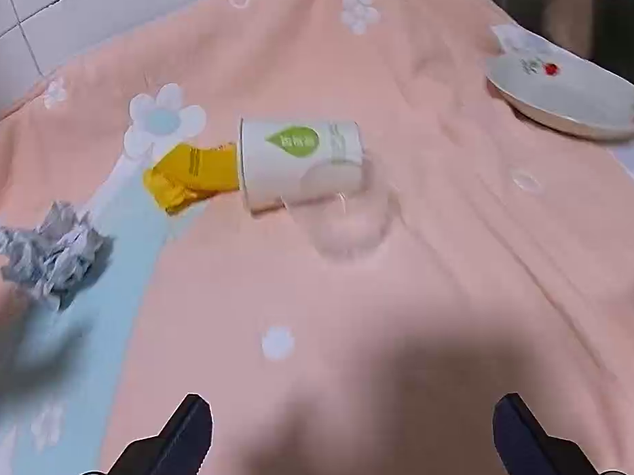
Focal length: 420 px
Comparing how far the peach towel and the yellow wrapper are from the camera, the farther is the yellow wrapper.
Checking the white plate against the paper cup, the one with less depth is the paper cup.
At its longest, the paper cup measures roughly 0.084 m.
